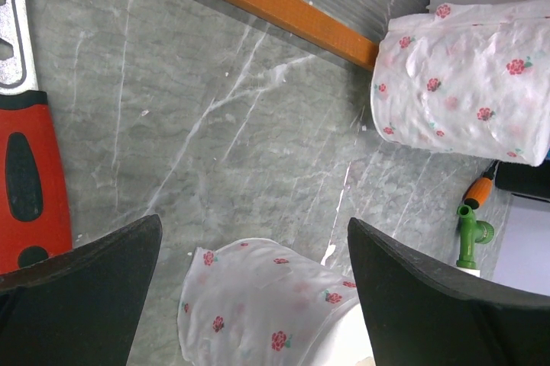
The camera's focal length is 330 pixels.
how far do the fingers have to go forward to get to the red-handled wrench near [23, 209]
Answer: 0.5 cm
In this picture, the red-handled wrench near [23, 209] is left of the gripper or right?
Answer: left
